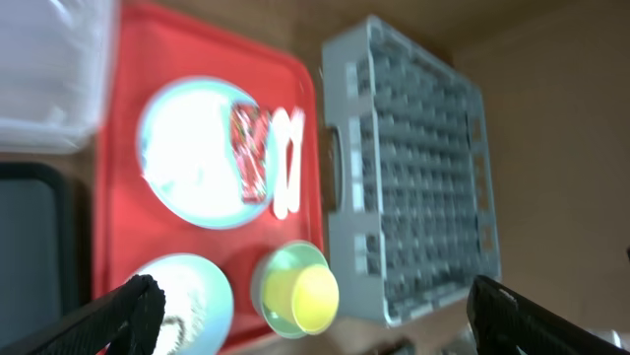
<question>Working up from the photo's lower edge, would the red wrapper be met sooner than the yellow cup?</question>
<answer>no</answer>
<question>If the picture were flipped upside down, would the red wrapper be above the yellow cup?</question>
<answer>no</answer>
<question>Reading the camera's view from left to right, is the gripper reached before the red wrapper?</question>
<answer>no</answer>
